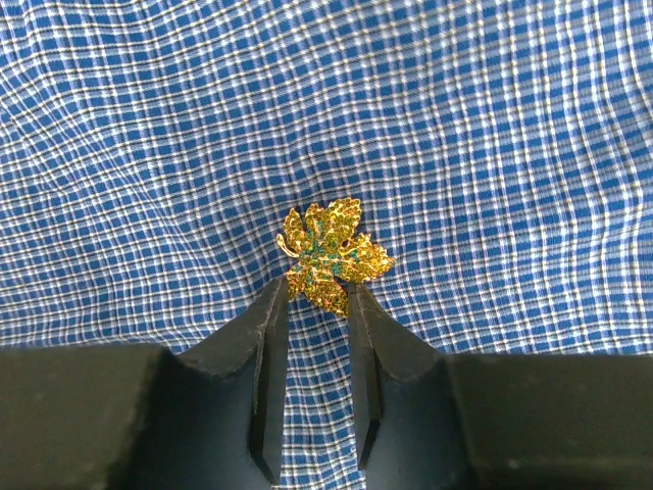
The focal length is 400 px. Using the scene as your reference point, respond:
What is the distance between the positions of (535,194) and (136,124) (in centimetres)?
14.8

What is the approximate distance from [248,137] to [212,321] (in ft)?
0.242

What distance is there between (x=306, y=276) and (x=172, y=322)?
0.061 meters

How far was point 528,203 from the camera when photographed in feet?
0.457

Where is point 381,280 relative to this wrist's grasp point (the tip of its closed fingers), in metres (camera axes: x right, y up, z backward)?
(0.023, 0.005, -0.001)

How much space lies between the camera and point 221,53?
0.143 meters

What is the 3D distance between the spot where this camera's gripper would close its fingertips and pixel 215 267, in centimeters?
4.4

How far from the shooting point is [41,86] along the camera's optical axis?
0.487 ft

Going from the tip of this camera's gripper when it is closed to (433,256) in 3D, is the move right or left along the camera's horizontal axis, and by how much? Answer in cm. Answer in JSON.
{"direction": "right", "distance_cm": 4.1}

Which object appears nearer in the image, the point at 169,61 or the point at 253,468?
the point at 253,468

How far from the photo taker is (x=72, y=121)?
15.1 cm

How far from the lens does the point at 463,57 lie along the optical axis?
0.438 feet

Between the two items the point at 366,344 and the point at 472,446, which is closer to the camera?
the point at 472,446

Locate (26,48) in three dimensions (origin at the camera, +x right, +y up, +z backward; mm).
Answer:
(-111, 72, -145)

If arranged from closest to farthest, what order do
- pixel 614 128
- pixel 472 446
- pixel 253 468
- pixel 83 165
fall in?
pixel 472 446, pixel 253 468, pixel 614 128, pixel 83 165

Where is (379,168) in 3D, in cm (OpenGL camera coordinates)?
(1.8, 2.7, -14.4)

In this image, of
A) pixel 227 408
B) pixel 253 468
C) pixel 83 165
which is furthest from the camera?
pixel 83 165

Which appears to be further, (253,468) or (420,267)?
(420,267)

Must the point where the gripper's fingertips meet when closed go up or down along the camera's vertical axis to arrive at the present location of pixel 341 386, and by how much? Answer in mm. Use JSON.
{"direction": "down", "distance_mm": 39}

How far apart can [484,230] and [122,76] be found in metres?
0.145

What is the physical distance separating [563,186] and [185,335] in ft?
0.503

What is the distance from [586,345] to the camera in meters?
0.145

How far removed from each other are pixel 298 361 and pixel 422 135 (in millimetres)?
98

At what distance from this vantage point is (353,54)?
13.7cm

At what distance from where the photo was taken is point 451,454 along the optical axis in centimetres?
4.0

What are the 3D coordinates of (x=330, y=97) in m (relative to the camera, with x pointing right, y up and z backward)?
(0.001, 0.052, -0.141)

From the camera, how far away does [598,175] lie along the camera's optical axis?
13.4 cm
